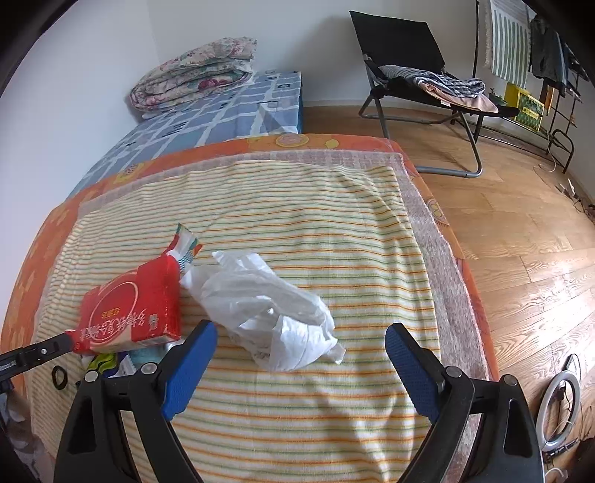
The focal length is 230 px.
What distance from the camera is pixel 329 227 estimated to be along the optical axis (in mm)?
232

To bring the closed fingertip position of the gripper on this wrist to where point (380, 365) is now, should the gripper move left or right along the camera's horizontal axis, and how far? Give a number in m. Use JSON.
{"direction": "right", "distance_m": 0.060}

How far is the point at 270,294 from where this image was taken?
0.131 meters

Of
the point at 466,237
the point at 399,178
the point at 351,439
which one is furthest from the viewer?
the point at 466,237

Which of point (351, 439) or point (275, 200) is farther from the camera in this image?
point (275, 200)

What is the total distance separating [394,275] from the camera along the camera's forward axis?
19.7 cm

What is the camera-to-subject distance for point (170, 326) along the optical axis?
146 millimetres

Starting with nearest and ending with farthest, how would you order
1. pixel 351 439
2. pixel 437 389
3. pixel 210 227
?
pixel 437 389 → pixel 351 439 → pixel 210 227

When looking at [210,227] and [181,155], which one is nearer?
[210,227]

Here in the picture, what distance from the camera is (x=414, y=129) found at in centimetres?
109.2

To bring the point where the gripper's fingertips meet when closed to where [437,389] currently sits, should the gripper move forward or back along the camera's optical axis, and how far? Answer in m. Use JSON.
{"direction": "back", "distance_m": 0.071}

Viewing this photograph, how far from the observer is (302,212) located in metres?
0.245

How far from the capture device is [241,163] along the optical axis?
31.1 cm

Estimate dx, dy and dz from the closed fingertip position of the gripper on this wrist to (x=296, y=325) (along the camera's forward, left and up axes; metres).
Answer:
(0.003, 0.003, -0.004)

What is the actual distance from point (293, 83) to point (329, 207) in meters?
0.959

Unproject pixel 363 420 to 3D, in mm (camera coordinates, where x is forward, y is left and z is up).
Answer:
(126, -44, -113)

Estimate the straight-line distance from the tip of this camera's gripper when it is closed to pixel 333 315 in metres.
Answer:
0.058

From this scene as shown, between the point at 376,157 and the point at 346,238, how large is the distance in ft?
0.573

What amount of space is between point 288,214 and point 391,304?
0.463 feet

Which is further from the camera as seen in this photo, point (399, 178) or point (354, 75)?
point (354, 75)

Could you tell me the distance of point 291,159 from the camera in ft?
1.028

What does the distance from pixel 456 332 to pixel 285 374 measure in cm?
15.4

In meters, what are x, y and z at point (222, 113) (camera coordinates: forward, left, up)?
(0.629, 0.262, 0.492)

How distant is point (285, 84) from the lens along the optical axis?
2.765ft

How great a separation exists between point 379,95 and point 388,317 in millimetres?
948

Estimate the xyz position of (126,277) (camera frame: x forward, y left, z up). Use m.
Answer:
(0.167, 0.160, -0.018)

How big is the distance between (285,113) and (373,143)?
0.946 feet
